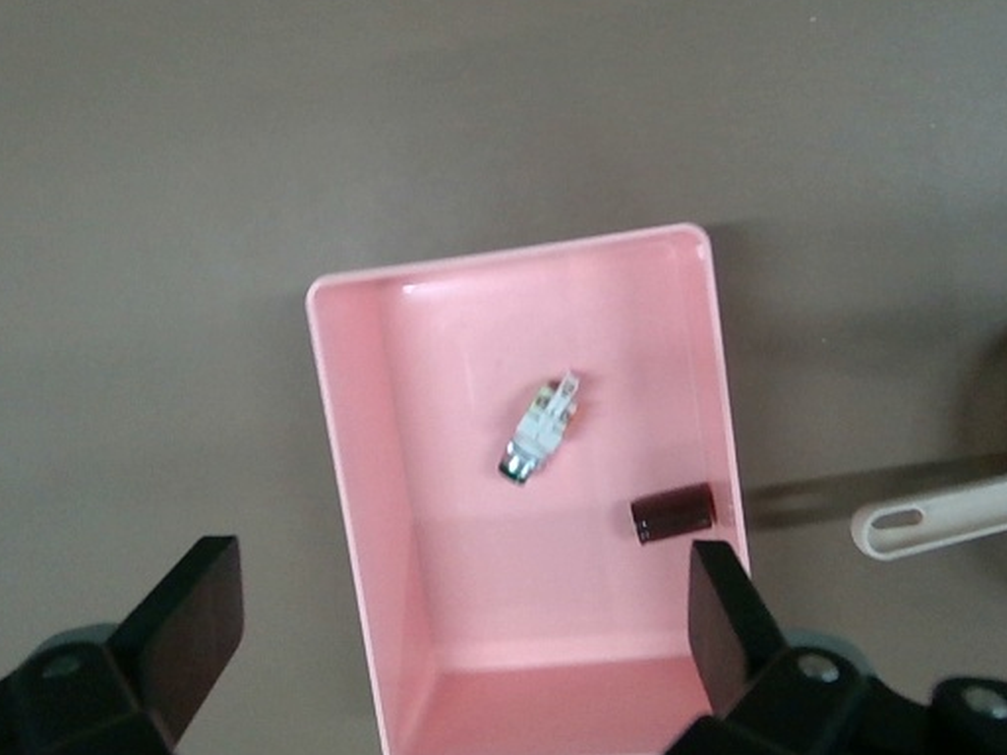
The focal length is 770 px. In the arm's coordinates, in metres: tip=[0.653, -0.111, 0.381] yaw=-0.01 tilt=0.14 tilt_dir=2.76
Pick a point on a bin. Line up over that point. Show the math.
Bin: pixel (461, 636)
Spot straight below the gripper: (570, 364)
Gap right in the picture ≈ -0.086 m
Gap up in the picture ≈ -0.206 m
Picture right, in the arm's axes = (cos(yaw), sin(yaw)) = (cos(-0.01), sin(-0.01)) = (1.000, -0.010)
Picture up, in the arm's axes = (-sin(yaw), cos(yaw)) = (0.010, 1.000)
Move = gap right × picture right + gap up × picture up = -0.086 × (1.000, -0.010) + (-0.206) × (0.010, 1.000) = (-0.088, -0.205) m
Goal = tip + move = (0.653, -0.111) + (-0.088, -0.205) = (0.565, -0.316) m
Length of the move = √((-0.088)² + (-0.205)²) = 0.223 m
Lined up before moving (within 0.02 m)? 0.223 ≥ 0.02, so no
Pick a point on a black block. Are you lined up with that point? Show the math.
Black block: pixel (671, 514)
Spot straight below the gripper: (570, 364)
Gap right in the picture ≈ 0.068 m
Gap up in the picture ≈ -0.100 m
Picture right, in the arm's axes = (cos(yaw), sin(yaw)) = (cos(-0.01), sin(-0.01)) = (1.000, -0.010)
Picture up, in the arm's axes = (-sin(yaw), cos(yaw)) = (0.010, 1.000)
Move = gap right × picture right + gap up × picture up = 0.068 × (1.000, -0.010) + (-0.100) × (0.010, 1.000) = (0.067, -0.101) m
Goal = tip + move = (0.653, -0.111) + (0.067, -0.101) = (0.720, -0.212) m
Length of the move = √(0.067² + (-0.101)²) = 0.121 m
Lined up (within 0.02 m)? 0.121 ≥ 0.02, so no
